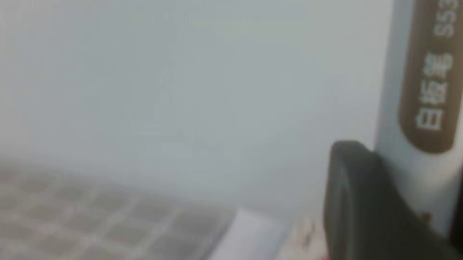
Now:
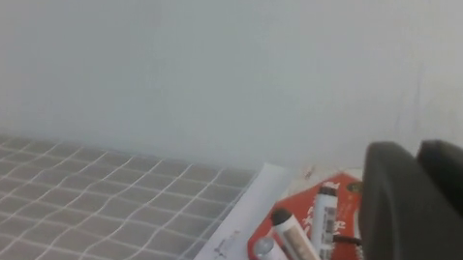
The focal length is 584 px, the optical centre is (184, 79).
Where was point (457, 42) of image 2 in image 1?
out of view
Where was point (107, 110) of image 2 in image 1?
[18, 114]
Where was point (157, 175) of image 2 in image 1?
[86, 211]
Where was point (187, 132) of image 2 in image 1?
[131, 152]
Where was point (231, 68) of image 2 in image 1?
[196, 63]
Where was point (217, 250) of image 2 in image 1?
out of view
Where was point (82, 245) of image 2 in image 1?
out of view
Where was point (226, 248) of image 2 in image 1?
out of view
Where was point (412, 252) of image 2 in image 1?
on the gripper
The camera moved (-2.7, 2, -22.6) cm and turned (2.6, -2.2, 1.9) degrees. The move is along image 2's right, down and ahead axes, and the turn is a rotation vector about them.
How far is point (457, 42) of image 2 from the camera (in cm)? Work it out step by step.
In image 1: out of view, so can't triangulate
Estimated depth: about 54.3 cm
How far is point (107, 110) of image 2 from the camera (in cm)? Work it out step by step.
In image 1: (18, 114)
Lens distortion: small
Corrected for the turn = (18, 114) rotated by (-2.6, 2.2, -1.9) degrees = (43, 145)
Parallax in x = 43 - 107 = -64 px
Pixels from centre = 43 - 184 = -141 px
Depth = (focal length * move right - pixels from centre * move ahead) / parallax = (584 * (-2.7) - (-141) * (-22.6)) / (-64) = (-1576.8 - 3186.6) / (-64) = -4763.4 / (-64) = 74.4 cm
